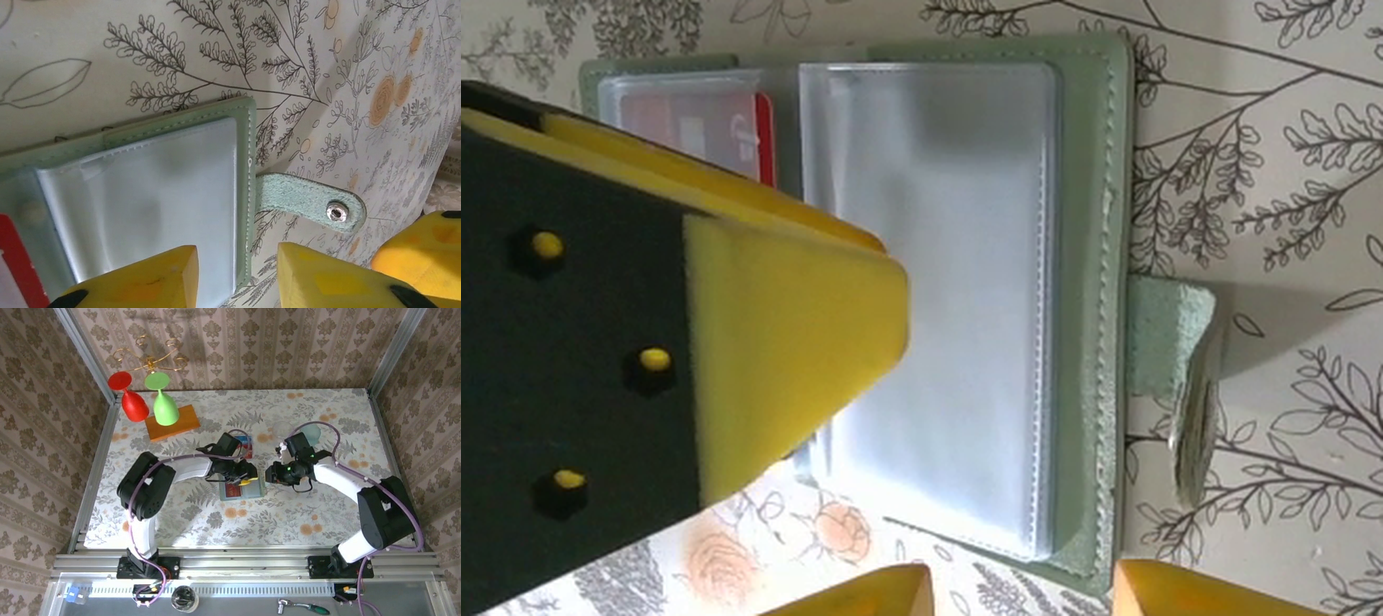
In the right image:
the red card located at column 682, row 121 left or right of hand ... Left.
depth at the red card located at column 682, row 121 ... 19.3 cm.
